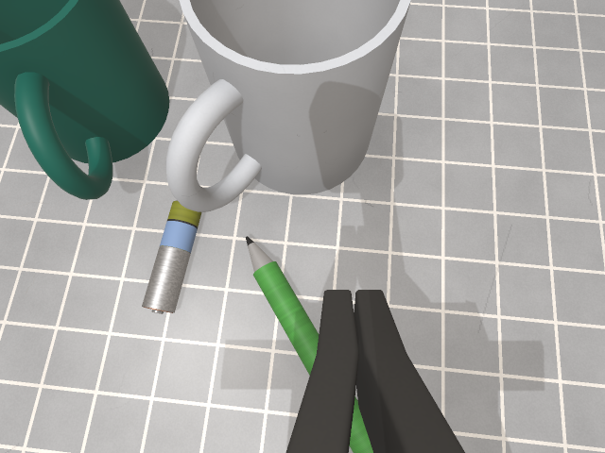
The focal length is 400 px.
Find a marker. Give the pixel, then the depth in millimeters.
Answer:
(298, 327), 169 millimeters

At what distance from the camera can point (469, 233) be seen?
192 mm

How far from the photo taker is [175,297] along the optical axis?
0.580ft

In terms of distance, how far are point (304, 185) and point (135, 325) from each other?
0.331ft

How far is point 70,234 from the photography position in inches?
7.71

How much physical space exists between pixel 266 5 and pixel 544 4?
170mm

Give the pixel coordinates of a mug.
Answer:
(283,104)

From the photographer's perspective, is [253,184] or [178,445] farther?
[253,184]

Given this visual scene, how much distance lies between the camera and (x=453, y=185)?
0.200 metres

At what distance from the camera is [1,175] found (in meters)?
0.206

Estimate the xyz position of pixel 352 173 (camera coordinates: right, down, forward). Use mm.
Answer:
(25, -27, 200)

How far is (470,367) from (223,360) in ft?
0.356

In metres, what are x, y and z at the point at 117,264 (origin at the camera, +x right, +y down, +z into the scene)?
(-0.088, 0.018, 0.191)

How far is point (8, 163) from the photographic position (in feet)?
0.681

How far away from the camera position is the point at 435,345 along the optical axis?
0.583 ft

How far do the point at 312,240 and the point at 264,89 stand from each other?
0.089 metres

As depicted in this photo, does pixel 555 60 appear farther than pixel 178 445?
Yes

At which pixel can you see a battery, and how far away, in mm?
(172, 260), 177 mm

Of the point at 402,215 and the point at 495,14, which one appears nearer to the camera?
the point at 402,215

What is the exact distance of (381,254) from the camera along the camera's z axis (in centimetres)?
19.0
